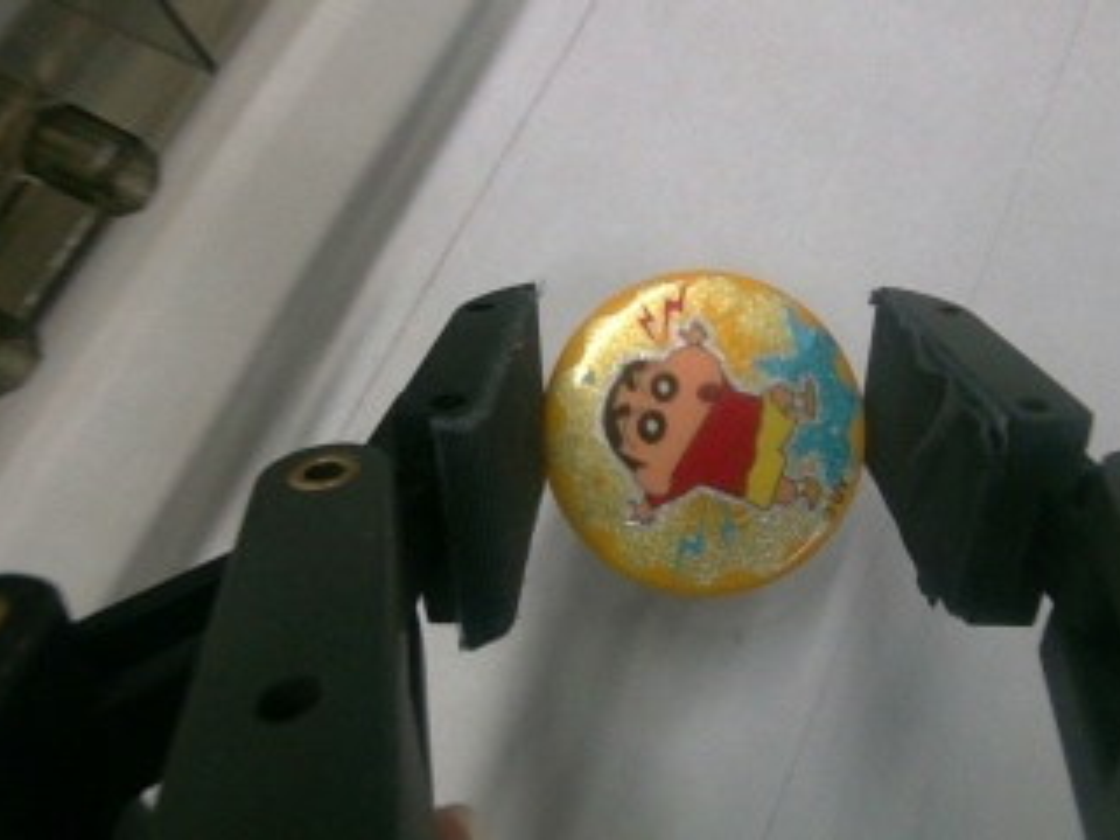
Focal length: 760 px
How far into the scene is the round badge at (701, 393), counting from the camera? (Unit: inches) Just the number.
4
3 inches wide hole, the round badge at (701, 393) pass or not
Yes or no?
yes
